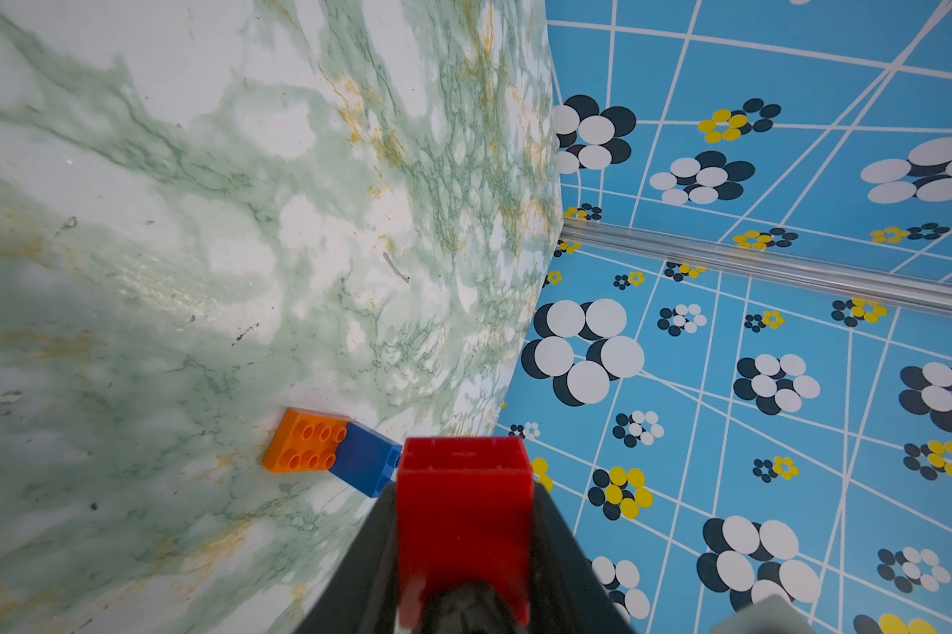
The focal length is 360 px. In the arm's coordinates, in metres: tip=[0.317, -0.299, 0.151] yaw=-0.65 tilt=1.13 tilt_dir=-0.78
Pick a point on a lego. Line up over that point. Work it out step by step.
Lego: at (367, 453)
Spot straight below the gripper: (160, 351)
Gap right in the picture ≈ 0.059 m
Gap up in the picture ≈ -0.116 m
Picture right, in the arm's axes = (cos(yaw), sin(yaw)) = (cos(-0.65), sin(-0.65)) = (0.796, -0.605)
Picture up, in the arm's axes = (-sin(yaw), cos(yaw)) = (0.605, 0.796)
Move = gap right × picture right + gap up × picture up = 0.059 × (0.796, -0.605) + (-0.116) × (0.605, 0.796) = (-0.023, -0.128) m
Goal = tip + move = (0.317, -0.299) + (-0.023, -0.128) = (0.294, -0.427) m
Length of the move = √((-0.023)² + (-0.128)²) = 0.130 m
Already lined up (within 0.02 m)? 0.130 ≥ 0.02, so no
